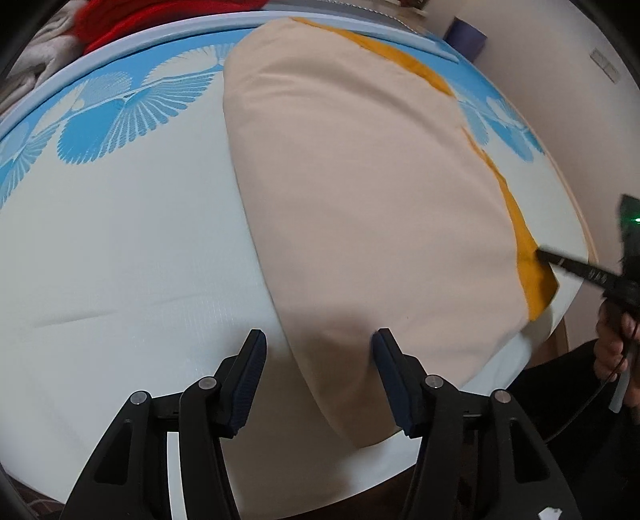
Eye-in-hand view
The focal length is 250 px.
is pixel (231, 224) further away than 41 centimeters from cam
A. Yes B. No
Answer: B. No
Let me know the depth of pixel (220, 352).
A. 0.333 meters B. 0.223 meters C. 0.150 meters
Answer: C. 0.150 meters
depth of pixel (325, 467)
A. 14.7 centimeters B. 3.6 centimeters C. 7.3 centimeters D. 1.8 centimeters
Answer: A. 14.7 centimeters
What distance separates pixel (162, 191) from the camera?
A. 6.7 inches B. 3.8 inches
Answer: A. 6.7 inches
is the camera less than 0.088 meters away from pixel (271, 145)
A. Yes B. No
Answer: B. No
